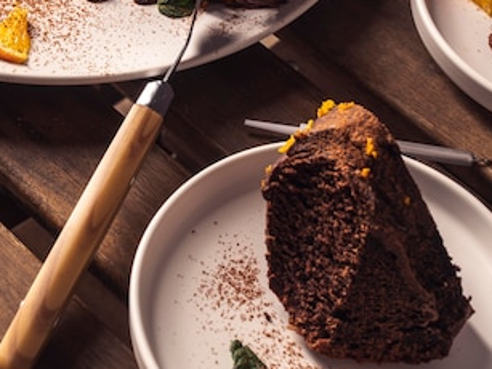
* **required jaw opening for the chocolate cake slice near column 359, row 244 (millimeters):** 63
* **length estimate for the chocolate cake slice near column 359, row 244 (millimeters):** 91
